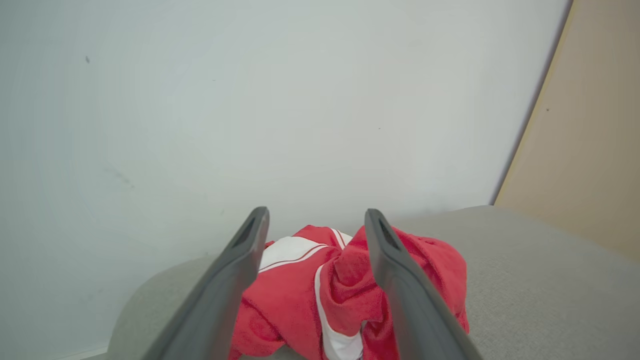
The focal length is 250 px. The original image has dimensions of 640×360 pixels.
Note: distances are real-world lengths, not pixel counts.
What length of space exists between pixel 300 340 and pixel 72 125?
40.6cm

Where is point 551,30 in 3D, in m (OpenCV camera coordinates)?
(0.791, -0.572, 0.767)

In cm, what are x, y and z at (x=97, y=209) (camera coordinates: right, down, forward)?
(-34.8, 1.6, 37.2)

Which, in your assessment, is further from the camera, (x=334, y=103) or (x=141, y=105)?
(x=334, y=103)

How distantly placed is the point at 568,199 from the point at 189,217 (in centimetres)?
113.7

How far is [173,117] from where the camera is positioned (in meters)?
0.375

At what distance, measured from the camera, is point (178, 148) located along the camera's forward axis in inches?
15.58

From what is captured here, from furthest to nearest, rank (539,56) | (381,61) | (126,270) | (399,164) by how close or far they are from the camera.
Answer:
(539,56), (399,164), (381,61), (126,270)

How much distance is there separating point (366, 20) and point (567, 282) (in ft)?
1.844

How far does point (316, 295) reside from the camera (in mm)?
190

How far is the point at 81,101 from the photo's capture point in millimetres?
312

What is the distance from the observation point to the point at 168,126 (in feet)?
1.235

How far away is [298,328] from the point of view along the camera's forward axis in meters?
0.182

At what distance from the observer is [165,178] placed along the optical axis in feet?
1.325

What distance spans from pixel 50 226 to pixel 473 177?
1151mm

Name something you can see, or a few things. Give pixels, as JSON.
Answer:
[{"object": "tan panel", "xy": [590, 124]}]

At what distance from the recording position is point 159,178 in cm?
39.9
